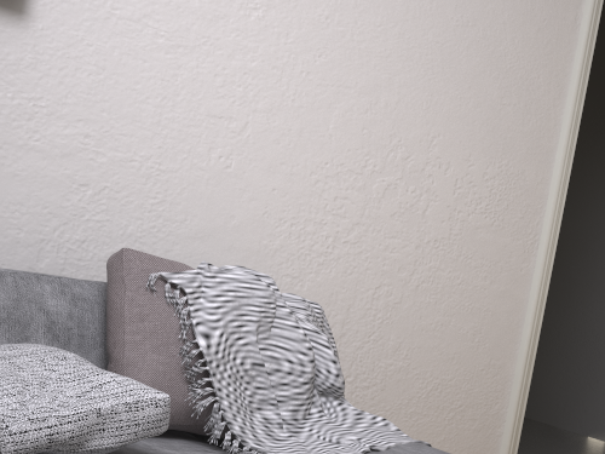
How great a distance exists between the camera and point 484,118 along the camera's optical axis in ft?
11.6

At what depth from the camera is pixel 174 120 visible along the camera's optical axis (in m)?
2.87

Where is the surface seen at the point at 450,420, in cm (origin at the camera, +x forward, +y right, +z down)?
(358, 50, 66)

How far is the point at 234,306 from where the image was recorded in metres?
2.45

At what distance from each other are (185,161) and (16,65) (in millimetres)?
490

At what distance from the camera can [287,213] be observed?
310cm

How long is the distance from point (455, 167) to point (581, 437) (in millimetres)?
4043

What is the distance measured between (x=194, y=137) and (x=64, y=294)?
673 millimetres

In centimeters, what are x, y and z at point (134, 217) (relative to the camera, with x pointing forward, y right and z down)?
(283, -42, -2)

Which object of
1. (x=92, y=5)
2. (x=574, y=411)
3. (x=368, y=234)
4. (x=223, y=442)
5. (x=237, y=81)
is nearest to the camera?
(x=223, y=442)

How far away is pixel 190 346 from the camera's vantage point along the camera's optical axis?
2.32m

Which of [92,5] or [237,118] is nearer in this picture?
[92,5]

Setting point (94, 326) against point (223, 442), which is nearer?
point (223, 442)

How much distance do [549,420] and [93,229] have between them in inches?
207

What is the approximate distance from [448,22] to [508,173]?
57 cm

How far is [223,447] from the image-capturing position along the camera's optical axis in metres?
2.24

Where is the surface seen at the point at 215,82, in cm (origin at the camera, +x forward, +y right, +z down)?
(293, -22, -38)

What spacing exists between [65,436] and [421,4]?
6.42 feet

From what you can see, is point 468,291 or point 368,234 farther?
point 468,291

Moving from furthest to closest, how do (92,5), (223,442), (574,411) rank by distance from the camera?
(574,411)
(92,5)
(223,442)

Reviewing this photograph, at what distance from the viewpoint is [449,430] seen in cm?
358

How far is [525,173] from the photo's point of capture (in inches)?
145

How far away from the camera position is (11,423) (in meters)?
1.79
